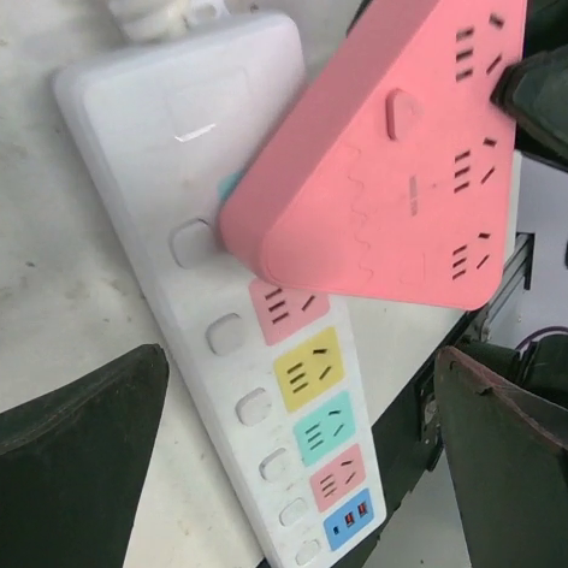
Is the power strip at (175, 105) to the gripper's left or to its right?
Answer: Left, no doubt.
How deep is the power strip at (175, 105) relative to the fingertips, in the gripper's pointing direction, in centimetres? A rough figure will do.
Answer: The power strip at (175, 105): 7 centimetres.
